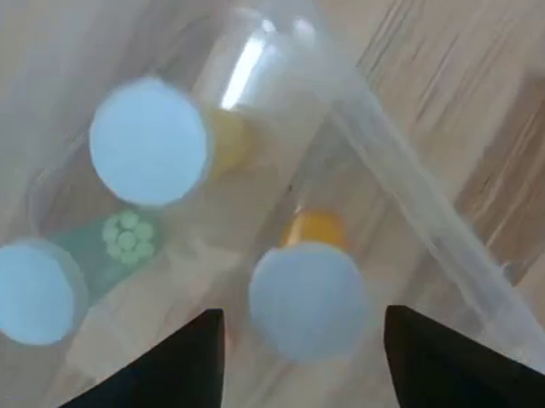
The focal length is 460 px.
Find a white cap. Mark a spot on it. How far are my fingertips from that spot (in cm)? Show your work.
Where the fingertips would meet: at (302, 327), depth ≈ 11.0 cm
White cap: at (149, 137), depth ≈ 9.7 cm
Forward = object depth - fingertip depth = 9.7 - 11.0 = -1.3 cm
Right of the fingertips ≈ -3.3 cm
Down from the fingertips ≈ -4.2 cm
Distance = sqrt(forward^2 + right^2 + down^2) = sqrt((-1.3)^2 + (-3.3)^2 + (-4.2)^2) = 5.5 cm
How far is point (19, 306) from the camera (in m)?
0.110
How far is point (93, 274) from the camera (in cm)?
13.0
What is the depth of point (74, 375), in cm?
19.5
